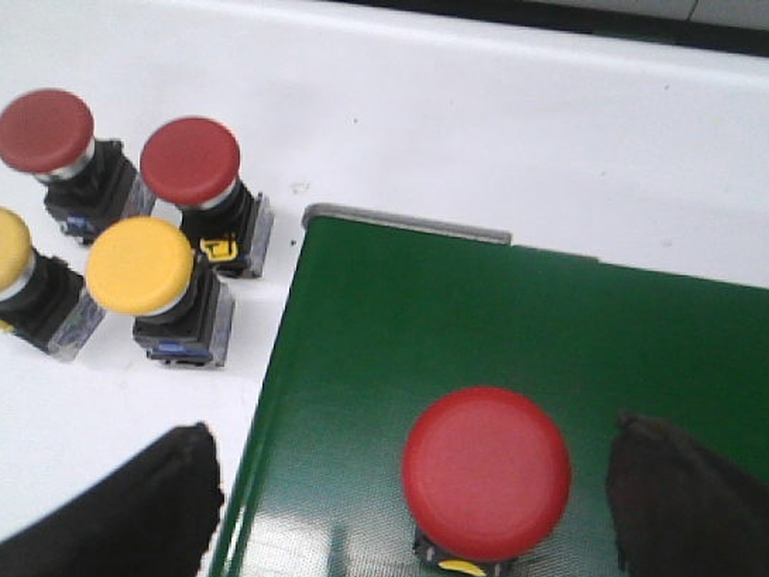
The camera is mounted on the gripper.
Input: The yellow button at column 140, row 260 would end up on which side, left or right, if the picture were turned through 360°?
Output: left
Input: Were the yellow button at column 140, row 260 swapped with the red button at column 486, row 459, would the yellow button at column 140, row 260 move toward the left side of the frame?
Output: no
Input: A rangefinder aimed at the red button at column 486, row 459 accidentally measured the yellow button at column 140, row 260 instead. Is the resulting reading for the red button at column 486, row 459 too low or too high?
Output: too high
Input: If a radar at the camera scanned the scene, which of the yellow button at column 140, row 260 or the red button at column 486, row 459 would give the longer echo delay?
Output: the yellow button
